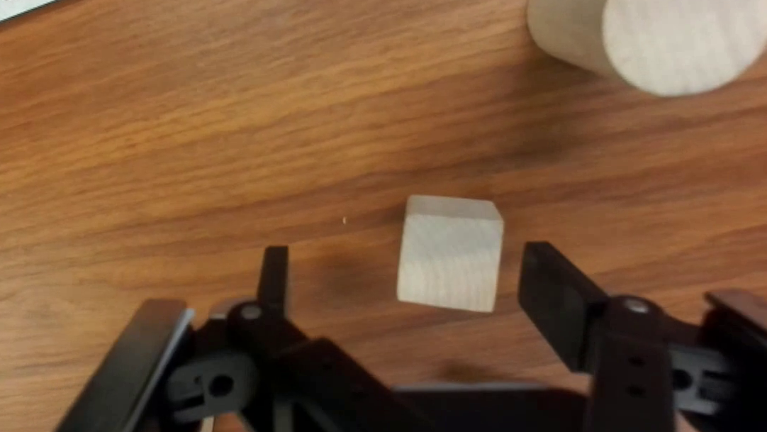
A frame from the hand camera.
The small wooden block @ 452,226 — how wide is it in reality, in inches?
roughly 1.2 inches
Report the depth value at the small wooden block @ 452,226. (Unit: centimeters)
roughly 16.1 centimeters
